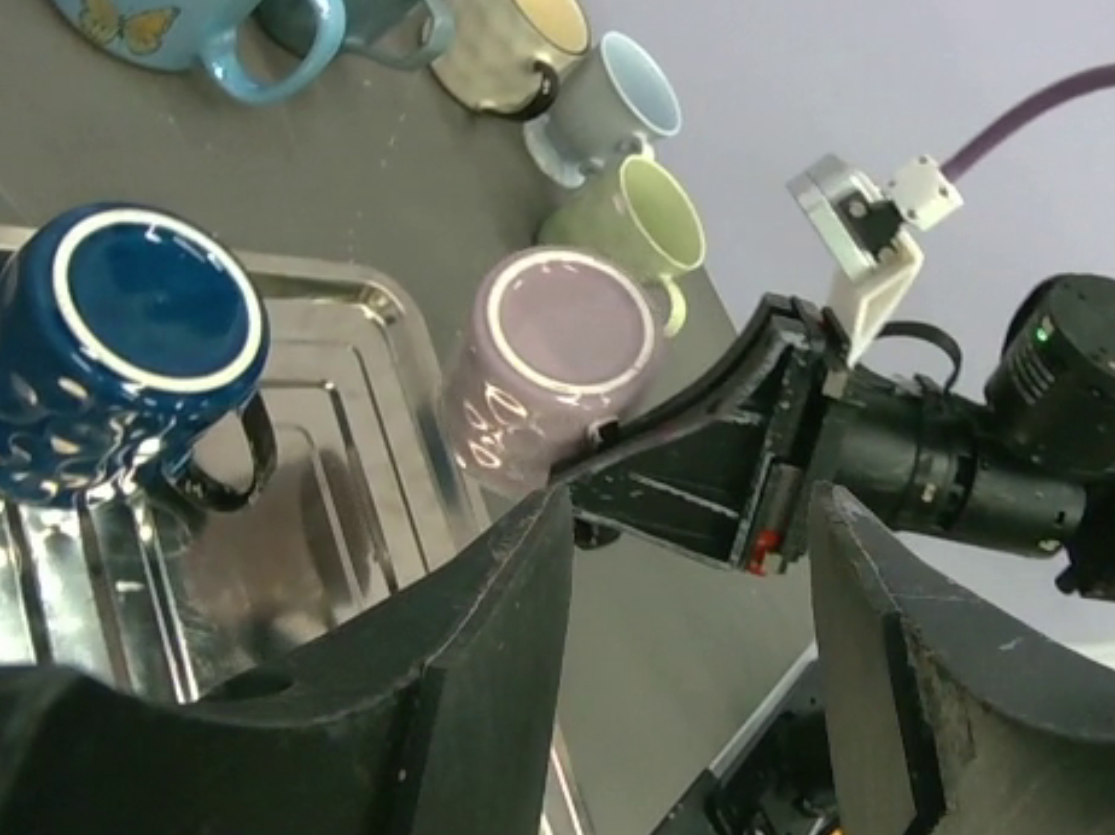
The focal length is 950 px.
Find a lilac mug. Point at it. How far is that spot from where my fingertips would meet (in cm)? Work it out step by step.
Where the fingertips would meet: at (686, 509), depth ≈ 14.9 cm
Lilac mug: at (558, 355), depth ≈ 38.3 cm
Ahead = object depth - fingertip depth = 38.3 - 14.9 = 23.4 cm
Right of the fingertips ≈ -5.0 cm
Down from the fingertips ≈ -3.2 cm
Distance = sqrt(ahead^2 + right^2 + down^2) = sqrt(23.4^2 + (-5.0)^2 + (-3.2)^2) = 24.1 cm
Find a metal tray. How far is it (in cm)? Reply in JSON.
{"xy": [155, 602], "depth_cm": 35.9}
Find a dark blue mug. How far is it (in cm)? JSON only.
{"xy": [76, 387], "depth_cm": 29.3}
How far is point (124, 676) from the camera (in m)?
0.34
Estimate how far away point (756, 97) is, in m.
0.87
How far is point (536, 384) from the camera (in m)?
0.37
